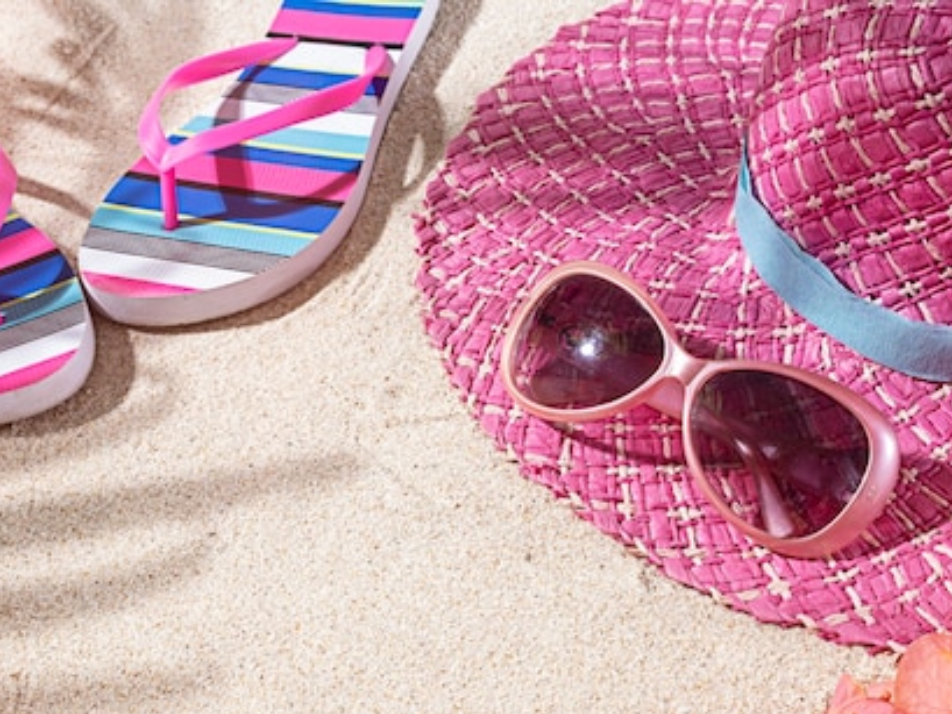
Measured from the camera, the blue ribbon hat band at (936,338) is 30.2 inches away.
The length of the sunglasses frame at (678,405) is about 5.5 inches.
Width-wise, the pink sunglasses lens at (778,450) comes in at 2.5 inches.
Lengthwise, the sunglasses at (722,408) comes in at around 5.6 inches.
